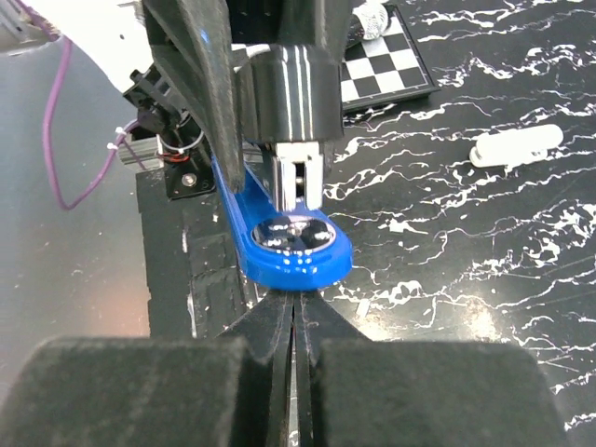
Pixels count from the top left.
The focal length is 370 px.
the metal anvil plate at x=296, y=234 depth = 11.8 cm
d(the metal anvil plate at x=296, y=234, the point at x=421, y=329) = 37.5 cm
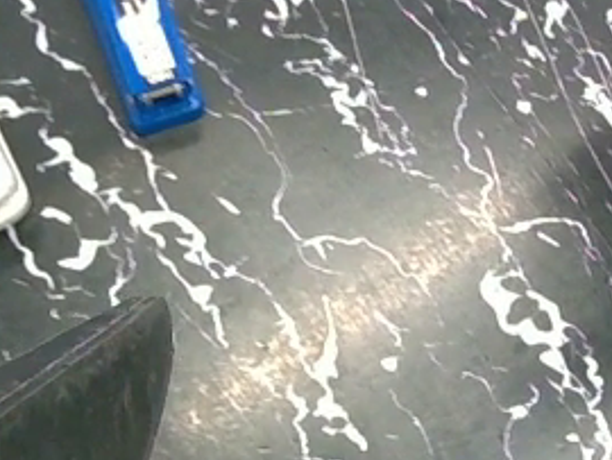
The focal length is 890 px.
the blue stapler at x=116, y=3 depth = 36.8 cm
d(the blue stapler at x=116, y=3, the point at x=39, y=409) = 28.9 cm
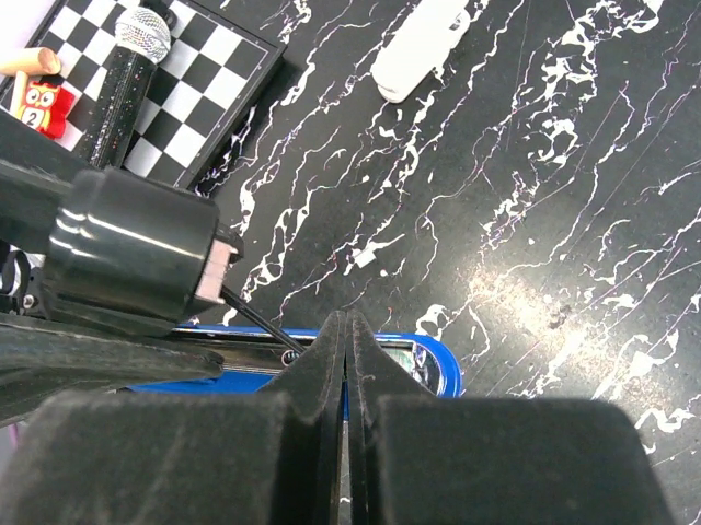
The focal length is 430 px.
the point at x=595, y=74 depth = 36.2 cm
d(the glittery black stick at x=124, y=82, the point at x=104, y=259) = 43.3 cm
